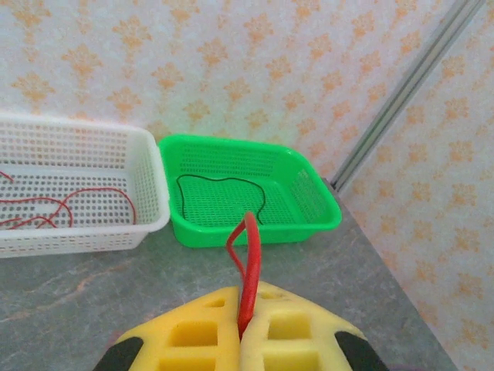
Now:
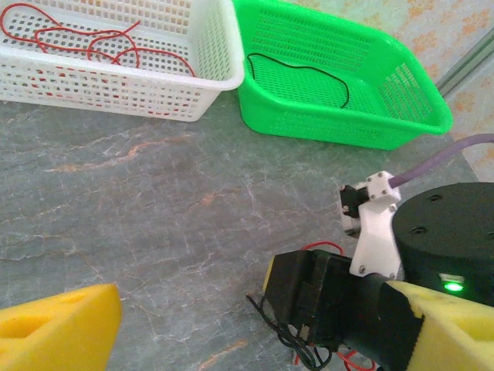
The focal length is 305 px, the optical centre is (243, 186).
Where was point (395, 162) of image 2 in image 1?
[307, 251]
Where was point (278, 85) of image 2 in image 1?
[205, 199]
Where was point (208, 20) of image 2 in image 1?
[141, 159]
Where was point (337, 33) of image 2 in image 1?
[248, 152]
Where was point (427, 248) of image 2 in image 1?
moved
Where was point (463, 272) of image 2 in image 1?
moved
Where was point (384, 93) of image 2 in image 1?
[293, 191]
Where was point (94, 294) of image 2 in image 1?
on the gripper
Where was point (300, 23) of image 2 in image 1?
[217, 149]
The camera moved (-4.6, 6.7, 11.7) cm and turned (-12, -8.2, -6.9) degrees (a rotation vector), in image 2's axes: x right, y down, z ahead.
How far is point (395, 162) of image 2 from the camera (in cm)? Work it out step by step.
In image 1: (307, 251)
Lens distortion: small
Corrected for the turn = (307, 251) rotated by (12, 8.2, 6.9) degrees = (347, 197)
Shift in x = 347 - 395 = -48 px
Pixels from centre = 347 - 243 = 104 px
Depth = (focal length · move right - pixels from centre · move ahead) / shift = (305 · (-4.6) - 104 · 11.7) / (-48) = (-1403 - 1216.8) / (-48) = -2619.8 / (-48) = 54.6 cm
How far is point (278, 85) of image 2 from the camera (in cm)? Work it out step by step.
In image 1: (205, 199)
Lens distortion: small
Corrected for the turn = (205, 199) rotated by (12, 8.2, 6.9) degrees = (251, 133)
Shift in y = 133 - 85 = 48 px
Pixels from centre = 133 - 186 = -53 px
Depth = (focal length · move down - pixels from centre · move ahead) / shift = (305 · 6.7 - (-53) · 11.7) / 48 = (2043.5 - (-620.1)) / 48 = 2663.6 / 48 = 55.5 cm
